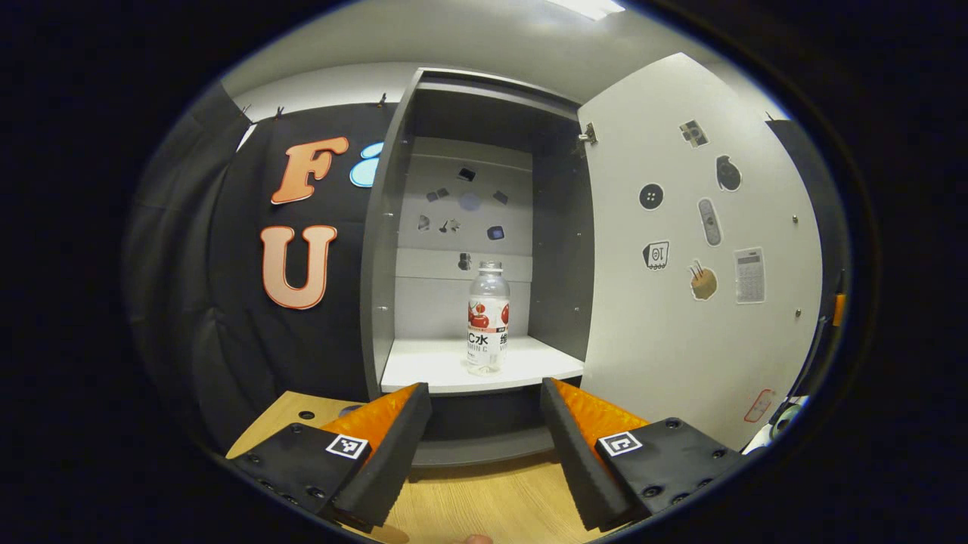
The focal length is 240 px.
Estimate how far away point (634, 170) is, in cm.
28.8
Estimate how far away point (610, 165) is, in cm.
33.7
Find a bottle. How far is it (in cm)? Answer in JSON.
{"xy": [488, 303], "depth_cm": 35.0}
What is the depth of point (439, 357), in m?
0.427
